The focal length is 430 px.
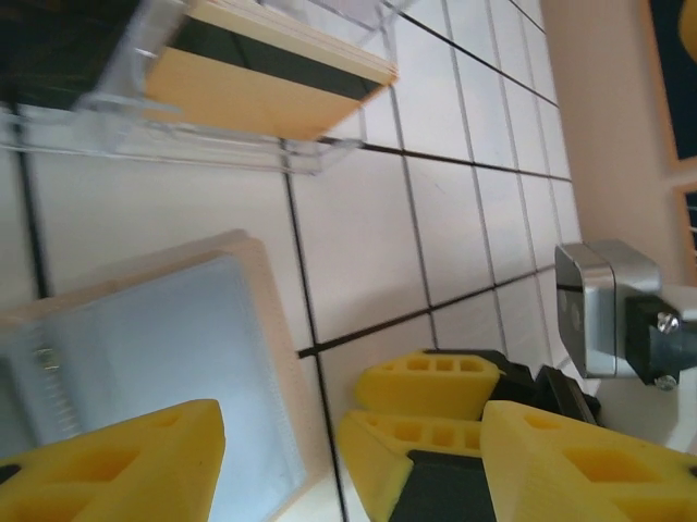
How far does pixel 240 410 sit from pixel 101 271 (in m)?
0.07

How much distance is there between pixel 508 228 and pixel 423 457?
28.3cm

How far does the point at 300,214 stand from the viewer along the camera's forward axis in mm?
198

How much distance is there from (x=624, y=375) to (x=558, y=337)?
330mm

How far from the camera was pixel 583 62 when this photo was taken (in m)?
0.59

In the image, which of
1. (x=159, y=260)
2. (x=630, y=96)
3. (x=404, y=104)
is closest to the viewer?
(x=159, y=260)

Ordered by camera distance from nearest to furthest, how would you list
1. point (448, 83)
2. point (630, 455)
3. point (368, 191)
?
point (630, 455)
point (368, 191)
point (448, 83)

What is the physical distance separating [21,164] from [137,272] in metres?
0.04

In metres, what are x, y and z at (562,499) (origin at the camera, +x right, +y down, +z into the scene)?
(0.031, 0.034, 0.061)

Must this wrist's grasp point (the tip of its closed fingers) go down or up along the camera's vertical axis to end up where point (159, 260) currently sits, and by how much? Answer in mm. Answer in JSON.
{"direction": "up", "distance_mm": 35}

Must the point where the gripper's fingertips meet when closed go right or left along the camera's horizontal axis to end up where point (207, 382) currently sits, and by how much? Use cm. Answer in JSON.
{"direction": "left", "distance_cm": 4.9}

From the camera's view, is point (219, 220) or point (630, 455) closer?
point (630, 455)

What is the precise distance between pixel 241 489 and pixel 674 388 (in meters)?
0.15

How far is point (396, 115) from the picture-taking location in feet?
0.89

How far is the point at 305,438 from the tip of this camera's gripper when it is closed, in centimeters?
9.1

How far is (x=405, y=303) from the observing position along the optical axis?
0.25m

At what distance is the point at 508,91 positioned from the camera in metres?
0.43

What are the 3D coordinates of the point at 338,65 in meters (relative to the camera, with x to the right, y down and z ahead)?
(-0.003, -0.070, 0.153)

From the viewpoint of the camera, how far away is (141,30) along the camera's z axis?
0.363ft

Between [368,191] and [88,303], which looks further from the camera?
[368,191]

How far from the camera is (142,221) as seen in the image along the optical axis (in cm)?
14.5

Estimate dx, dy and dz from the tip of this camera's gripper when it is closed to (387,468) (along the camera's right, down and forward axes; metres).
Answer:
(0.012, 0.035, 0.052)

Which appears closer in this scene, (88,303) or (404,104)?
(88,303)

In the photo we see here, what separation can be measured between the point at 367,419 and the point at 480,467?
0.151ft

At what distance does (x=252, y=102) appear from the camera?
15.9 centimetres

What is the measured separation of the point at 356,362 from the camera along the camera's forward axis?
8.40 inches

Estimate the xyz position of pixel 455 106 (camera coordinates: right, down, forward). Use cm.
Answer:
(8.5, -12.3, 33.4)
